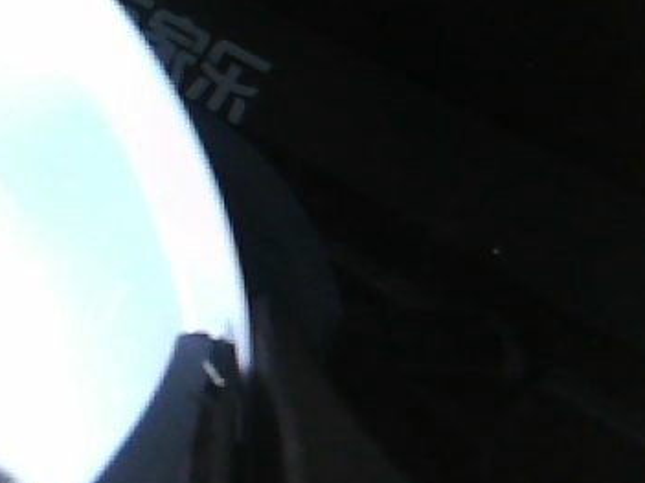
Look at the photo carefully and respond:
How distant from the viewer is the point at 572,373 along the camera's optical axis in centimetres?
17.2

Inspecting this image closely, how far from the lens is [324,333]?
0.177 m

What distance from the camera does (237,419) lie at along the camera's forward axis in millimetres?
98

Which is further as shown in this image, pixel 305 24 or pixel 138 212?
pixel 305 24

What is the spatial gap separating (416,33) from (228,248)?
0.083 metres

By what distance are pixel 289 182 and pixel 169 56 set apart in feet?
0.123

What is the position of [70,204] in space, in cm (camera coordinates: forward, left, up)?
(13.1, 3.7, 0.5)

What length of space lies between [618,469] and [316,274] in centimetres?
6.2

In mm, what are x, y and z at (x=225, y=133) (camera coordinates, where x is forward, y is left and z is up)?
(183, 20, 22)

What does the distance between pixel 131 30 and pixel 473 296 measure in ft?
0.288

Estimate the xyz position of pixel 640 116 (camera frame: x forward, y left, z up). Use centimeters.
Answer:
(17.5, -5.9, 2.4)

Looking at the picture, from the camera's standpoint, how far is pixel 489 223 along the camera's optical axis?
176mm

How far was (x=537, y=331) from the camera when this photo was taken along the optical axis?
17.4 centimetres

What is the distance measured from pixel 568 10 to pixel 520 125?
24 mm

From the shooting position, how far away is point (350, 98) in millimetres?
181

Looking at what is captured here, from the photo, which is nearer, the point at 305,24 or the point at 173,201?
the point at 173,201

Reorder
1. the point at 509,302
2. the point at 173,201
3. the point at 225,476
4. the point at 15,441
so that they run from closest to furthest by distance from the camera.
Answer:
the point at 225,476 < the point at 173,201 < the point at 15,441 < the point at 509,302

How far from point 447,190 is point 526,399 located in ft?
0.132

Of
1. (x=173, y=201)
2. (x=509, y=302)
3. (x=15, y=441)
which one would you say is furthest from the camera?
(x=509, y=302)

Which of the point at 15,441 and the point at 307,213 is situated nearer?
the point at 15,441

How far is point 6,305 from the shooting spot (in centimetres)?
13.9

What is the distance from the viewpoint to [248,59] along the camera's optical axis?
0.184 m

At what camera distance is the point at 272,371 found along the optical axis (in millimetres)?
100
